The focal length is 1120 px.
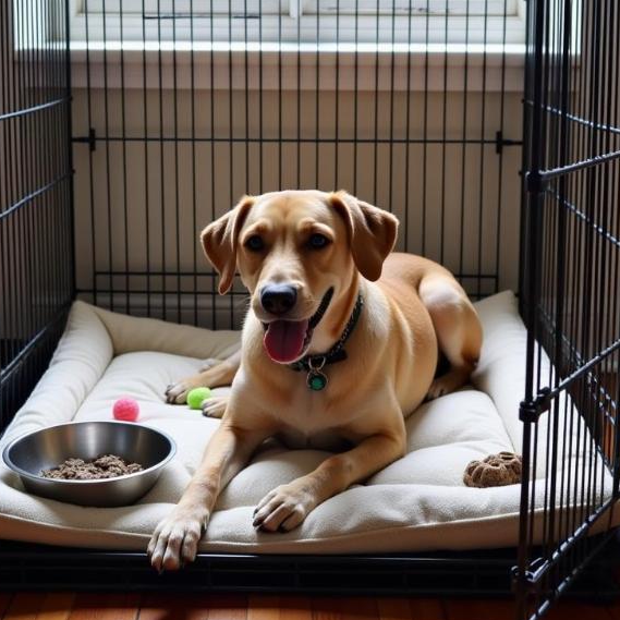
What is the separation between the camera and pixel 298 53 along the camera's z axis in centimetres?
371

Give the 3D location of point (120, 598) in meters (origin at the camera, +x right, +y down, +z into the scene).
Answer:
(-0.38, 0.58, 2.29)

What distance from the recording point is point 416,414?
305cm

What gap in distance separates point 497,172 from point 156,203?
1194 mm

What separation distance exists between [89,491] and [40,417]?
0.49 meters

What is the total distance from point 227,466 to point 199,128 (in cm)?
164

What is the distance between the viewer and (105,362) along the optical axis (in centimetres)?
346

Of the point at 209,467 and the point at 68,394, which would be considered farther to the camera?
the point at 68,394

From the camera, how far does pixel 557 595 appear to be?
6.98 feet

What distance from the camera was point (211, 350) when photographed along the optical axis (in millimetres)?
3654

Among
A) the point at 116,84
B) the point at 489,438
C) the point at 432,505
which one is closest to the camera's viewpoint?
the point at 432,505

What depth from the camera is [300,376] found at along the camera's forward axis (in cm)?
262

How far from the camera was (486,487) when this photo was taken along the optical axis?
2.48 m

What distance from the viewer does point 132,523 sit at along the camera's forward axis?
2335 mm

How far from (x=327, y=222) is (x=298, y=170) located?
55.1 inches

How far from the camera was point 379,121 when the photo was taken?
3858mm

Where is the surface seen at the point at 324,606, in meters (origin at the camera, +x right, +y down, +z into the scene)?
(0.03, 0.59, 2.27)

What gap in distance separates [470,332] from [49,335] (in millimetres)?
1342

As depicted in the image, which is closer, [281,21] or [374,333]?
[374,333]

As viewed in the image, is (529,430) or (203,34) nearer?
(529,430)

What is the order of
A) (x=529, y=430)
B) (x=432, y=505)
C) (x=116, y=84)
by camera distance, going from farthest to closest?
(x=116, y=84), (x=432, y=505), (x=529, y=430)

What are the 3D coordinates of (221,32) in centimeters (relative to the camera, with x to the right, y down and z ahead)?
(-31, -99, 395)

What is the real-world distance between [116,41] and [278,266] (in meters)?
1.78
